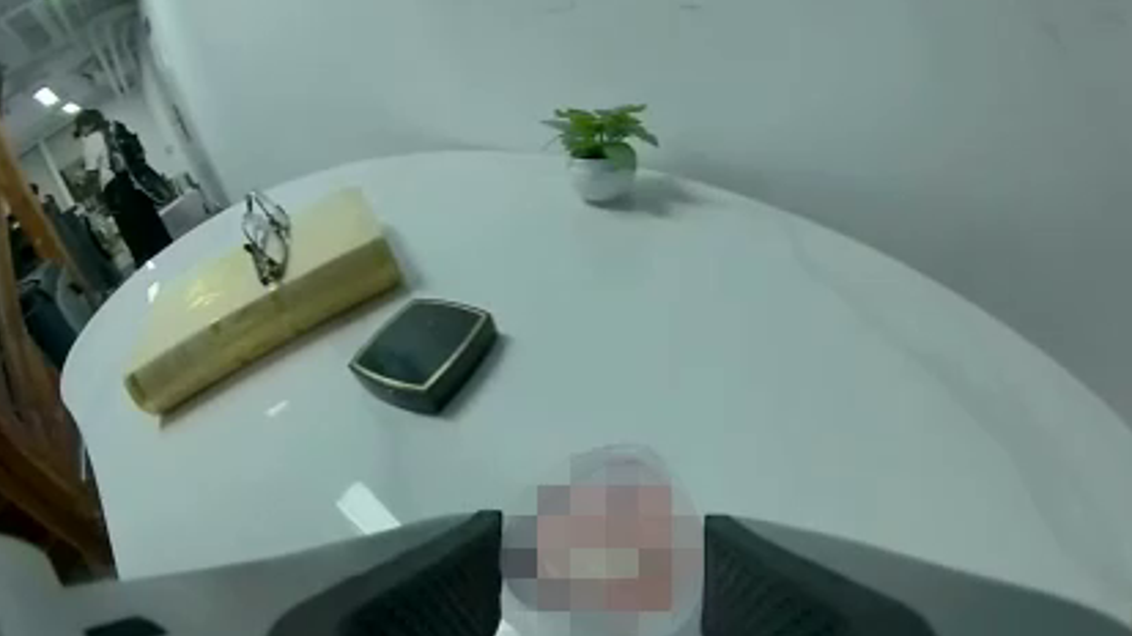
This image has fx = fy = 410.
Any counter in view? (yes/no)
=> yes
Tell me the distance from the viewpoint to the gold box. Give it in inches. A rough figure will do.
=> 10 inches
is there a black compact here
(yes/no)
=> yes
